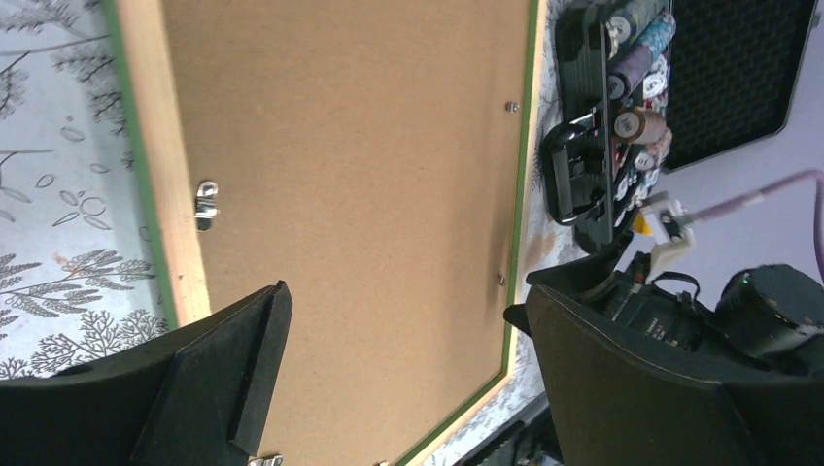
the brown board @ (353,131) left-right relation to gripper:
left
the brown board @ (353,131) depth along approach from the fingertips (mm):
128
